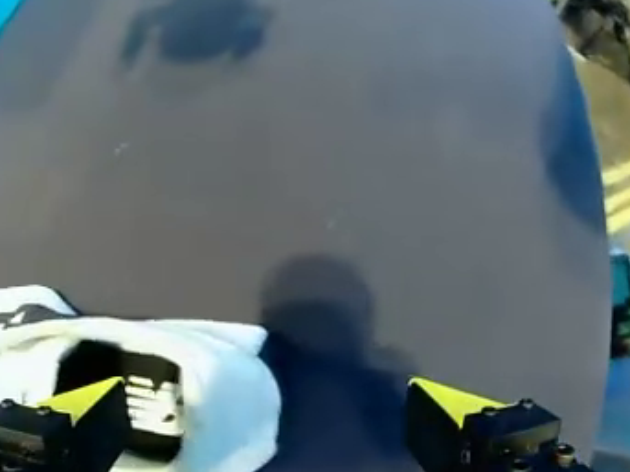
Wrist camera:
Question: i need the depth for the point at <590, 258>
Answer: 10.0 in

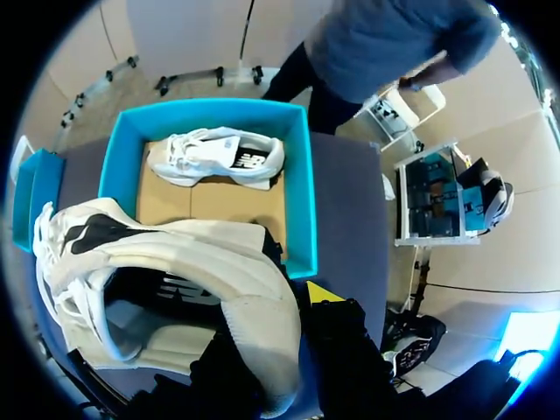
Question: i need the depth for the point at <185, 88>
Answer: 42.3 in

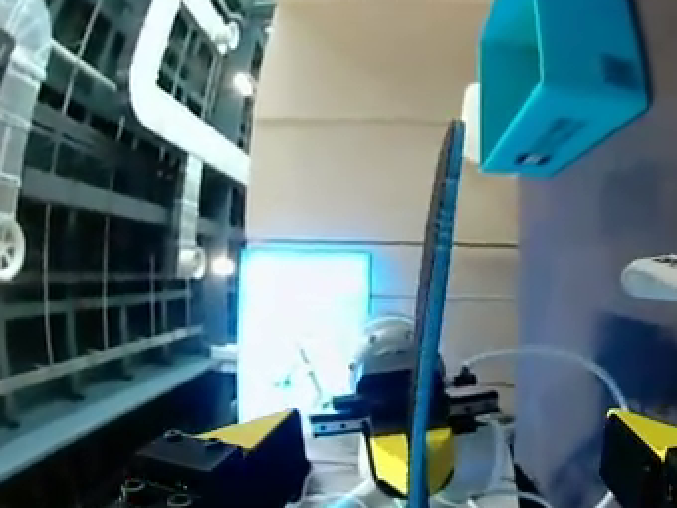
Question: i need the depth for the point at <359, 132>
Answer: 83.0 in

